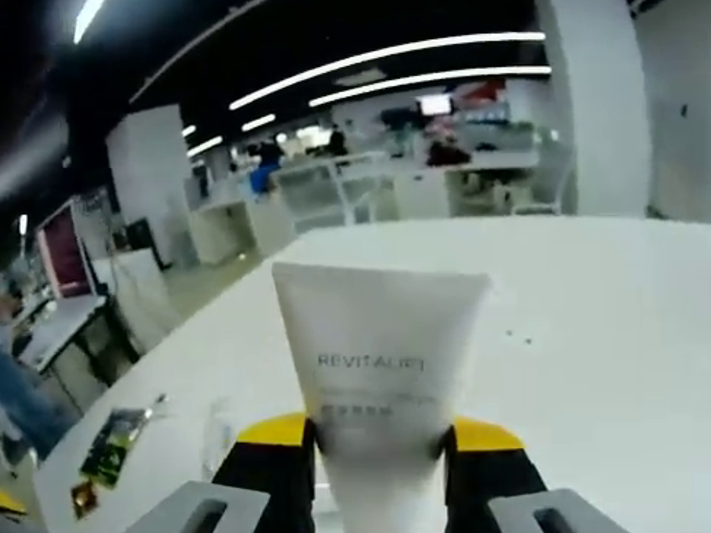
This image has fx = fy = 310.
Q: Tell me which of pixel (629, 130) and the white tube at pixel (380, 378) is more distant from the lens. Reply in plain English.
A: Out of pixel (629, 130) and the white tube at pixel (380, 378), the one further from the camera is pixel (629, 130).
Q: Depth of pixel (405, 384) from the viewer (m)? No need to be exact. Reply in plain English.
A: The distance between the lens and pixel (405, 384) is 0.08 metres.
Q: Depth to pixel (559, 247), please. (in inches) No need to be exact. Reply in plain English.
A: Pixel (559, 247) appears at a camera distance of 23 inches.
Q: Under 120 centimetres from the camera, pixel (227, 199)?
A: no
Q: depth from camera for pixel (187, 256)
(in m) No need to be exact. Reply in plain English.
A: In this image, the depth of pixel (187, 256) is roughly 3.98 metres.
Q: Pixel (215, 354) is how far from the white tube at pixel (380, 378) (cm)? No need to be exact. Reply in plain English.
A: Between the white tube at pixel (380, 378) and pixel (215, 354), the distance is 51 centimetres.
